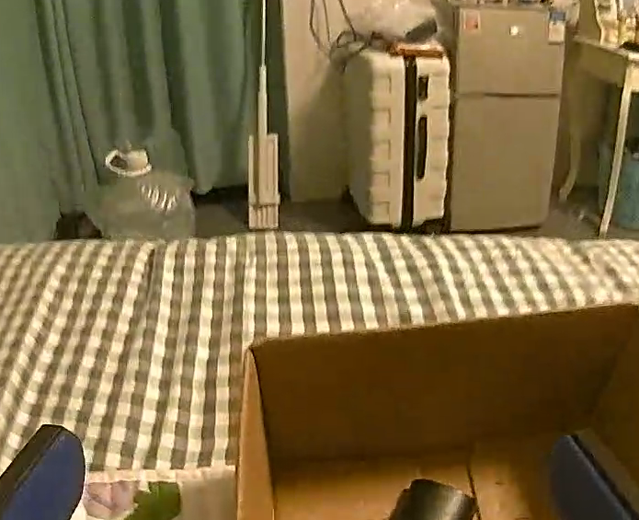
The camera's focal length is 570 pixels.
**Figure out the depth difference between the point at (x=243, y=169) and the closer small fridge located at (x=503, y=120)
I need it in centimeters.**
43.9 cm.

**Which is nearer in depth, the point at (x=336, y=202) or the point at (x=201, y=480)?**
The point at (x=201, y=480).

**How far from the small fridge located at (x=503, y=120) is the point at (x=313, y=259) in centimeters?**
153.0 cm.

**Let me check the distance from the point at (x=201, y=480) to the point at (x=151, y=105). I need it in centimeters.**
199.0 cm.

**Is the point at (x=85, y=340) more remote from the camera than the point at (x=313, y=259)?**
No.

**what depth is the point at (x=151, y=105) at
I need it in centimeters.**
207.6 cm.

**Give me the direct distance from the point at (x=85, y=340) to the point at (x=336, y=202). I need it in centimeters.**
187.4 cm.

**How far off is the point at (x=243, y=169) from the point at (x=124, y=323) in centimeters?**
186.2 cm.

